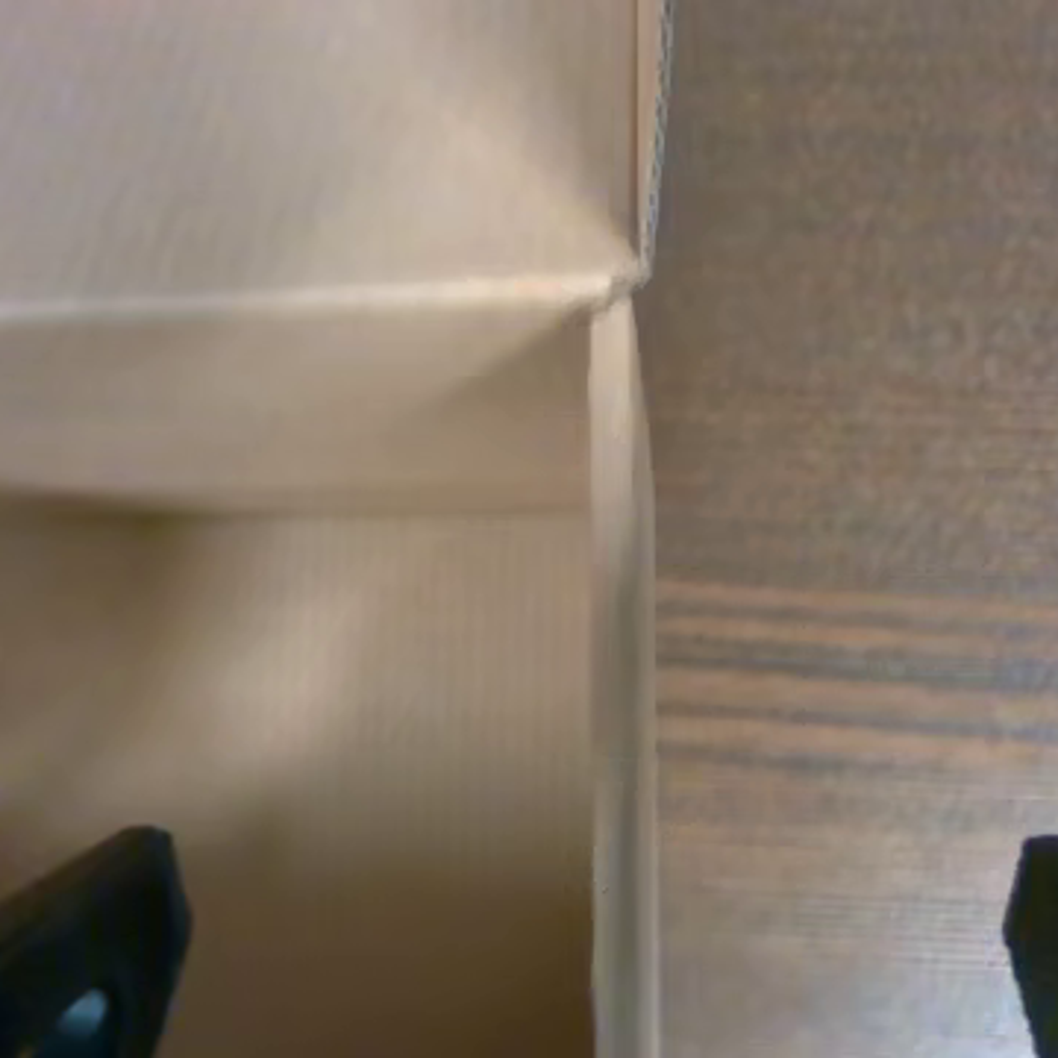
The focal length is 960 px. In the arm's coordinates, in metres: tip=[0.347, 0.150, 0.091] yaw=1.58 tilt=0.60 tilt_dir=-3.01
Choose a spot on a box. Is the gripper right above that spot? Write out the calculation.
Box: pixel (154, 274)
Going straight down, the gripper lands at: (598, 875)
Offset right in the picture ≈ -0.054 m
Offset up in the picture ≈ 0.067 m
Picture right, in the arm's axes = (cos(yaw), sin(yaw)) = (cos(1.58), sin(1.58)) = (-0.009, 1.000)
Picture up, in the arm's axes = (-sin(yaw), cos(yaw)) = (-1.000, -0.009)
Move = offset right · picture right + offset up · picture up = -0.054 · (-0.009, 1.000) + 0.067 · (-1.000, -0.009) = (-0.067, -0.055) m
New position = tip + move = (0.347, 0.150) + (-0.067, -0.055) = (0.280, 0.095) m
Length of the move = √((-0.067)² + (-0.055)²) = 0.087 m
Lined up (within 0.02 m)? 0.087 ≥ 0.02, so no
